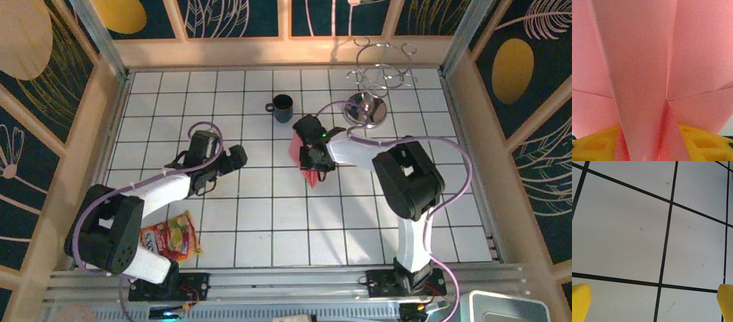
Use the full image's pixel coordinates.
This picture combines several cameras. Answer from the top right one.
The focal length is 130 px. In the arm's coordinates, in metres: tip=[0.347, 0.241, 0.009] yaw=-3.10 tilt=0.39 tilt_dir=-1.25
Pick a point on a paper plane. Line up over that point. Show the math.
Paper plane: at (639, 67)
Spot straight below the gripper: (649, 130)
Offset right in the image ≈ -0.003 m
Offset up in the image ≈ 0.045 m
Image right, in the arm's axes = (cos(yaw), sin(yaw)) = (cos(-3.10), sin(-3.10)) = (-0.999, -0.042)
Image up, in the arm's axes = (-sin(yaw), cos(yaw)) = (0.042, -0.999)
Move = offset right · image right + offset up · image up = -0.003 · (-0.999, -0.042) + 0.045 · (0.042, -0.999) = (0.005, -0.045) m
Target = tip + move = (0.347, 0.241) + (0.005, -0.045) = (0.352, 0.196) m
Length of the move = √(0.005² + (-0.045)²) = 0.045 m
Lined up to begin with (within 0.02 m)? 0.045 ≥ 0.02, so no
